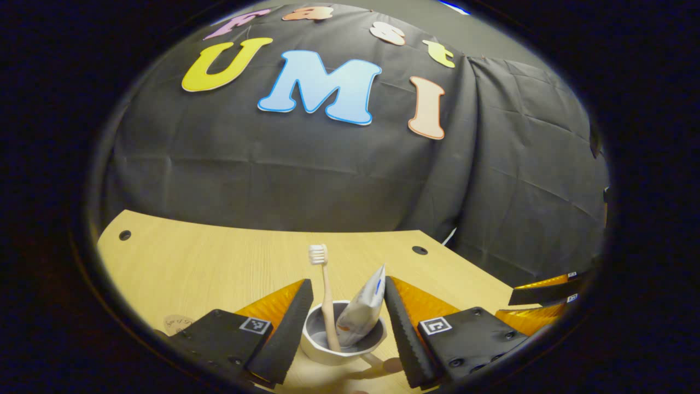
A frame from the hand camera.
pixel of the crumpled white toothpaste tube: (363, 312)
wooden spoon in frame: False
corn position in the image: Corn not visible
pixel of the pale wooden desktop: (219, 262)
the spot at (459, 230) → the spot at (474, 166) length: 42.0cm
